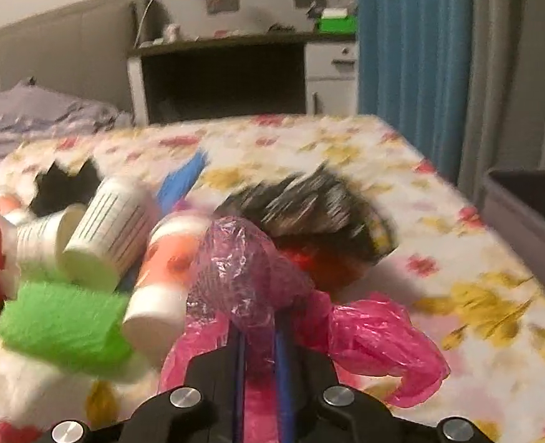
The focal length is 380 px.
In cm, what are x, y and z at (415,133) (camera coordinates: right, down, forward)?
(36.5, -22.5, 91.9)

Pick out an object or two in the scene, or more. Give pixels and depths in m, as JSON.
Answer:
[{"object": "bed", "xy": [479, 321], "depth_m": 0.244}, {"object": "pink bag", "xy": [361, 334], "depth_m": 0.132}]

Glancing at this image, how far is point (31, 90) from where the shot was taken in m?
1.543

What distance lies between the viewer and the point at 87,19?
158.2 cm

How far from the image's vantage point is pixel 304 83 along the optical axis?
151.7 centimetres

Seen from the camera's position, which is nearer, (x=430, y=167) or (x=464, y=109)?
(x=430, y=167)

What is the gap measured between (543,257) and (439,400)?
184 mm

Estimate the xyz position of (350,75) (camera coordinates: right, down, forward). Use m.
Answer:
(0.315, -0.583, 1.445)

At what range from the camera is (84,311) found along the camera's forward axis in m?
0.223

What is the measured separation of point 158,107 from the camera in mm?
1624

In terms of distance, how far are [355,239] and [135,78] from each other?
1.464m

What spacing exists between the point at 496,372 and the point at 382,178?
1.008 feet

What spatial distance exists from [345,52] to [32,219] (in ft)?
4.521

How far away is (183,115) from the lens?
1786mm

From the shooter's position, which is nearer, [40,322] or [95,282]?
[40,322]

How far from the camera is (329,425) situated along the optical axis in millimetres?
70

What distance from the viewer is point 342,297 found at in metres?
0.280
